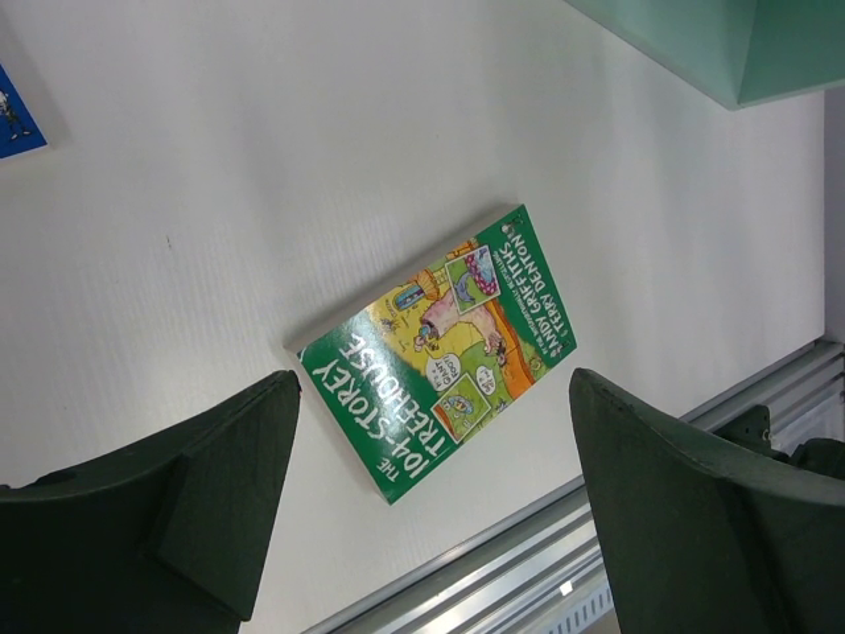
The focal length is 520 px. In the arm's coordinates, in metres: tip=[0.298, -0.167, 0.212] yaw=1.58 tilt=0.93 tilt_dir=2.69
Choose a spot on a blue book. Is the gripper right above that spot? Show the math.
Blue book: at (21, 138)
Going straight down, the gripper lands at: (272, 330)
Error right in the picture ≈ -0.117 m
Error up in the picture ≈ 0.095 m
Picture right, in the arm's axes = (cos(yaw), sin(yaw)) = (cos(1.58), sin(1.58)) = (-0.009, 1.000)
Picture up, in the arm's axes = (-sin(yaw), cos(yaw)) = (-1.000, -0.009)
Move = error right · picture right + error up · picture up = -0.117 · (-0.009, 1.000) + 0.095 · (-1.000, -0.009) = (-0.094, -0.118) m
New position = tip + move = (0.298, -0.167) + (-0.094, -0.118) = (0.204, -0.285) m
Distance to move = √((-0.094)² + (-0.118)²) = 0.151 m
Lined up (within 0.02 m)? 0.151 ≥ 0.02, so no
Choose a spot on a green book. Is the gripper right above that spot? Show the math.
Green book: at (427, 363)
Going straight down, the gripper lands at: (272, 330)
Error right in the picture ≈ 0.099 m
Error up in the picture ≈ -0.026 m
Picture right, in the arm's axes = (cos(yaw), sin(yaw)) = (cos(1.58), sin(1.58)) = (-0.009, 1.000)
Picture up, in the arm's axes = (-sin(yaw), cos(yaw)) = (-1.000, -0.009)
Move = error right · picture right + error up · picture up = 0.099 · (-0.009, 1.000) + (-0.026) · (-1.000, -0.009) = (0.025, 0.099) m
New position = tip + move = (0.298, -0.167) + (0.025, 0.099) = (0.323, -0.068) m
Distance to move = √(0.025² + 0.099²) = 0.102 m
Lined up (within 0.02 m)? 0.102 ≥ 0.02, so no
